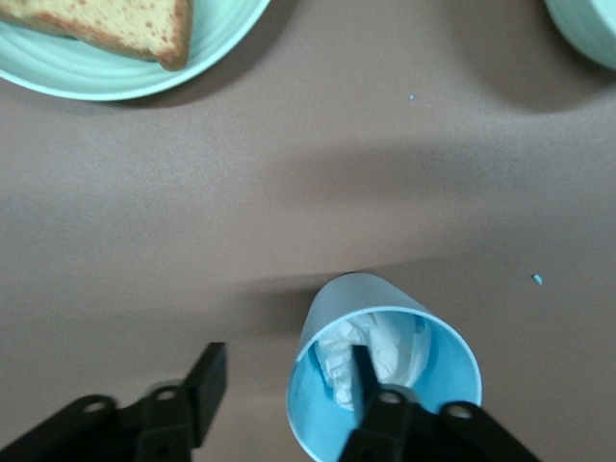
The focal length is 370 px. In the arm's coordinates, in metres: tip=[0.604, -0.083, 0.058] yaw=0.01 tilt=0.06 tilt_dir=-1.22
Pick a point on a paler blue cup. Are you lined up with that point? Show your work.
Paler blue cup: pixel (321, 425)
Spot straight below the gripper: (287, 376)
Error right in the image: about 0.015 m
Error up in the image: about -0.023 m
Image right, in the arm's axes = (cos(yaw), sin(yaw)) = (cos(0.01), sin(0.01)) = (1.000, 0.010)
Image up, in the arm's axes = (-sin(yaw), cos(yaw)) = (-0.010, 1.000)
Move = error right * image right + error up * image up = 0.015 * (1.000, 0.010) + (-0.023) * (-0.010, 1.000) = (0.015, -0.023) m
Goal = tip + move = (0.604, -0.083) + (0.015, -0.023) = (0.619, -0.106) m
Length of the move = sqrt(0.015^2 + (-0.023)^2) = 0.027 m
Lined up (within 0.02 m)? 0.027 >= 0.02, so no
